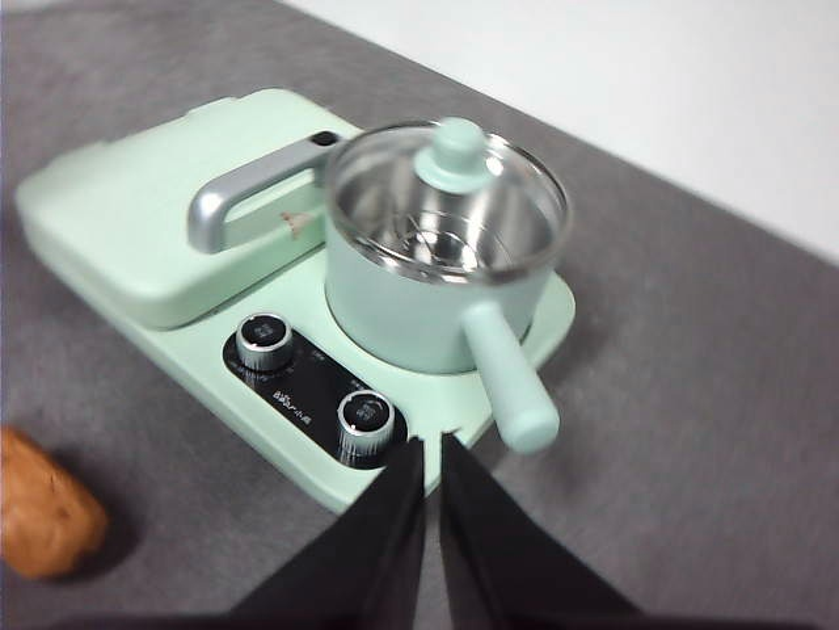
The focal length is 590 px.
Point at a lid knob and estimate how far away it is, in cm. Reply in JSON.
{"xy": [450, 164], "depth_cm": 34.3}
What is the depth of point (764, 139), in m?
0.626
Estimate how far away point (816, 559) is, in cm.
39.1
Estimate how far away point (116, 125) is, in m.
0.611
